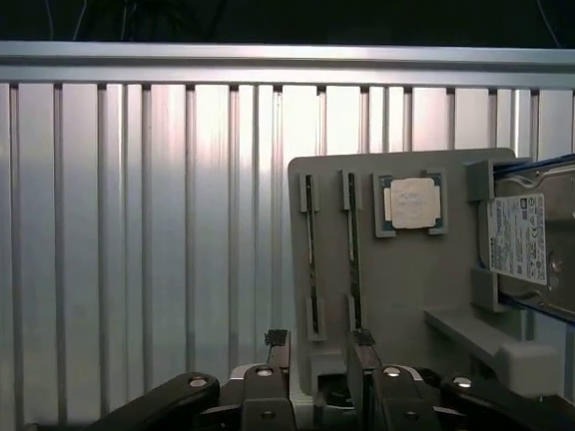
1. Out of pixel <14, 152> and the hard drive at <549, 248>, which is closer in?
the hard drive at <549, 248>
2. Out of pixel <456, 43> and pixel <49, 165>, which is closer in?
pixel <49, 165>
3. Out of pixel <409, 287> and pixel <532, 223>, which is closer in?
pixel <532, 223>
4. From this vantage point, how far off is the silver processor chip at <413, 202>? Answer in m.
~0.340 m
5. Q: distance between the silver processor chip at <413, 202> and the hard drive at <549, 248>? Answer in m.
~0.113 m
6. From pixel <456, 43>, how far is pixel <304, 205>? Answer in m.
~1.084 m
